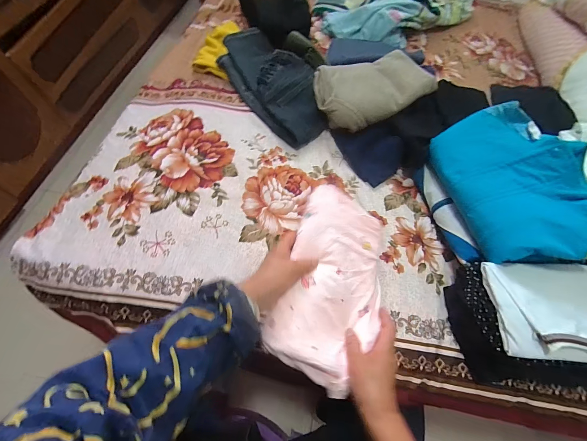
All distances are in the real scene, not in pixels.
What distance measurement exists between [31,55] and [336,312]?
1383 mm

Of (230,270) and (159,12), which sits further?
(159,12)

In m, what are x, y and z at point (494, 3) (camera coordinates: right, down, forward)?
(0.735, -0.791, 0.983)

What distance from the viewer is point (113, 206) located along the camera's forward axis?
1.777 feet

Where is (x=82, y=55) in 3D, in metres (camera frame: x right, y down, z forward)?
(-0.909, -0.710, 1.160)

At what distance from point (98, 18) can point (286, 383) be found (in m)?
1.643

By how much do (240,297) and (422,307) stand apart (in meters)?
0.341

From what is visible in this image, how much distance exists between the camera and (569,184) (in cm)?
44.4

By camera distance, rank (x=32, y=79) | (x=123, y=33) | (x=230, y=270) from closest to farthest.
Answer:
1. (x=230, y=270)
2. (x=32, y=79)
3. (x=123, y=33)

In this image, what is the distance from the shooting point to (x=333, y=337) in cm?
39.0

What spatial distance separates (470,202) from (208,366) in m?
0.493

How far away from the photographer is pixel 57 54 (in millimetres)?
1069

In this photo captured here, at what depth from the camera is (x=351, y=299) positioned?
0.428 meters

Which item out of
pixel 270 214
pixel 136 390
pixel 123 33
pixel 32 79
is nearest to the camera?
pixel 136 390

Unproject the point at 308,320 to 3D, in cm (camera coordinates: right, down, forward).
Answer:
(2.1, 13.9, 37.5)

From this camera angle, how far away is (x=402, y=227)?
1.826 ft

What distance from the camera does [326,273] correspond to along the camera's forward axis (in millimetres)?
415

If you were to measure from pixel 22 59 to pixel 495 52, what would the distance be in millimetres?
1618

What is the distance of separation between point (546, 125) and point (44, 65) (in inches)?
65.83

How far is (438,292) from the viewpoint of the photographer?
0.494 metres

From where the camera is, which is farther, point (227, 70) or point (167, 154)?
point (227, 70)

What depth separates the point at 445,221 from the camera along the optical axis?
538 mm

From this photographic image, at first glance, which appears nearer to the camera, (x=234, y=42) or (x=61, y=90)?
(x=234, y=42)
